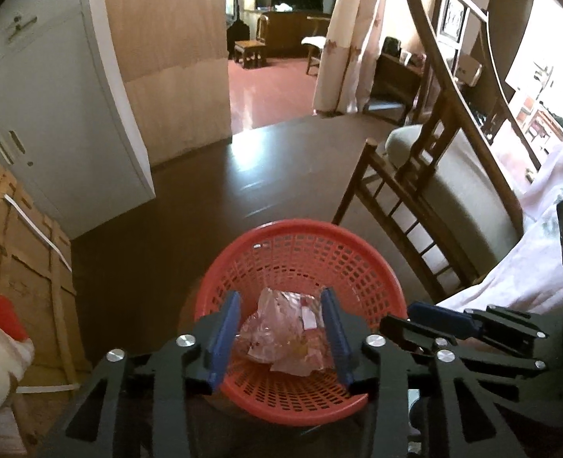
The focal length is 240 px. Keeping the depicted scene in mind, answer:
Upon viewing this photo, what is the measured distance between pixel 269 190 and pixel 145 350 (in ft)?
2.736

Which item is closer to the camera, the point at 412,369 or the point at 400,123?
the point at 412,369

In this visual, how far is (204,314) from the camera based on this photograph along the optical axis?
7.91 inches

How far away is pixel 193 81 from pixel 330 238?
3.793 ft

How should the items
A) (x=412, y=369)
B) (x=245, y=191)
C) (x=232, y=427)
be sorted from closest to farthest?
(x=412, y=369), (x=232, y=427), (x=245, y=191)

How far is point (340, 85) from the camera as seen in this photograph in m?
1.467

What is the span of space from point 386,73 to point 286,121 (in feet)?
2.659

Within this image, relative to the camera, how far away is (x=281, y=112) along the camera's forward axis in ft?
5.477

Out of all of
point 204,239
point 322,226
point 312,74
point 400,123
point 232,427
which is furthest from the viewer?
point 312,74

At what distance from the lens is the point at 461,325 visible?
0.119 meters

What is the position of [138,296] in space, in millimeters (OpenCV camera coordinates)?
(-511, 237, 727)

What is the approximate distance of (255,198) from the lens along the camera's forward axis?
105.5 centimetres

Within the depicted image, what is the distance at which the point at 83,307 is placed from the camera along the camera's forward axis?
2.159ft

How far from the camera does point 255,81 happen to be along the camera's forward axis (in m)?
2.014

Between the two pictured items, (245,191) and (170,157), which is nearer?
(245,191)

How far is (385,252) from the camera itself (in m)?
0.911

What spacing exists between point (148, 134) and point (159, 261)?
72.2 cm

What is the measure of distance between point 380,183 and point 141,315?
2.912 feet

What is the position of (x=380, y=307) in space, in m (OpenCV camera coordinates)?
(0.113, 0.089, 0.249)

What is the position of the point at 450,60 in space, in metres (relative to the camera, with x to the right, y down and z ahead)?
(0.510, -0.514, 0.456)

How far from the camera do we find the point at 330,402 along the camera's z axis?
0.185 m

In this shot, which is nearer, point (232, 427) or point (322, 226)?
point (322, 226)

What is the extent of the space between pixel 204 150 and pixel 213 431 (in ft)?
4.300
